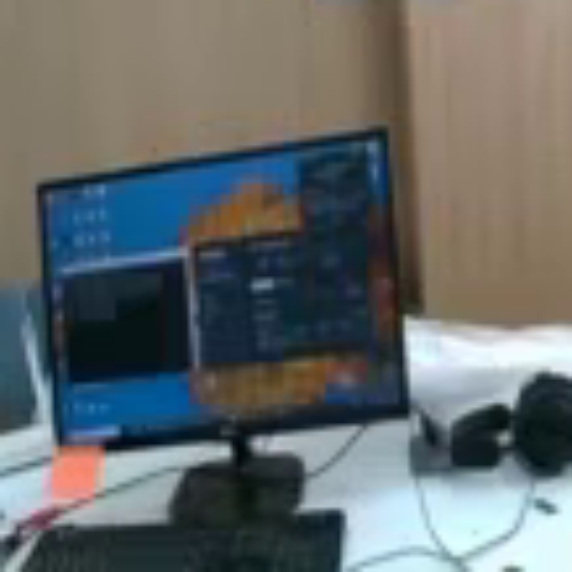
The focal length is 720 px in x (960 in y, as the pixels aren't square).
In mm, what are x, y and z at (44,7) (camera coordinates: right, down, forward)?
(-883, -767, 2619)

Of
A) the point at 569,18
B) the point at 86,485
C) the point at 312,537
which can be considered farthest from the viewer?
the point at 569,18

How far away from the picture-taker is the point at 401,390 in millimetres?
1061

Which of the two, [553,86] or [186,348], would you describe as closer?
[186,348]

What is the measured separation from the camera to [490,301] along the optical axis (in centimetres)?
260.4

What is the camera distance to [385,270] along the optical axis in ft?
3.485

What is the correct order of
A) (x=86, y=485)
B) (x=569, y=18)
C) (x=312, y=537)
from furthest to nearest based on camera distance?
(x=569, y=18) > (x=86, y=485) > (x=312, y=537)

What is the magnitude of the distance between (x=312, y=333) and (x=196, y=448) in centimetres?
33.3

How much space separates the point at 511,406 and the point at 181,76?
1831mm

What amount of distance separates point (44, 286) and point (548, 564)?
77.7 cm

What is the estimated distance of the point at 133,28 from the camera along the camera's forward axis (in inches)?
103.58

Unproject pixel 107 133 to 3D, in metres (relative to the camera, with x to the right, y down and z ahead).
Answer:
(-0.662, -0.425, 2.667)

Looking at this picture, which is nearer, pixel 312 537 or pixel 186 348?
pixel 312 537

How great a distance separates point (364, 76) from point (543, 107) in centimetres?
64.8

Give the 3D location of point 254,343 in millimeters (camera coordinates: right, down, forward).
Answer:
(-47, 65, 1085)

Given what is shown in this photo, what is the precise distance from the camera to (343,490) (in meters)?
1.095

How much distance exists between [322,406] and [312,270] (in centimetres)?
15.4

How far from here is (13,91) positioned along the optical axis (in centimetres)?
264.7

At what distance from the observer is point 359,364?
106.8 cm

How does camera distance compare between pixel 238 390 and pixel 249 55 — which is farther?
pixel 249 55

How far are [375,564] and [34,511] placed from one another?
590mm

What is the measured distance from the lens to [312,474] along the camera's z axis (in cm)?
114.6

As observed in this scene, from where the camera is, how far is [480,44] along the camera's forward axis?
2.521 meters
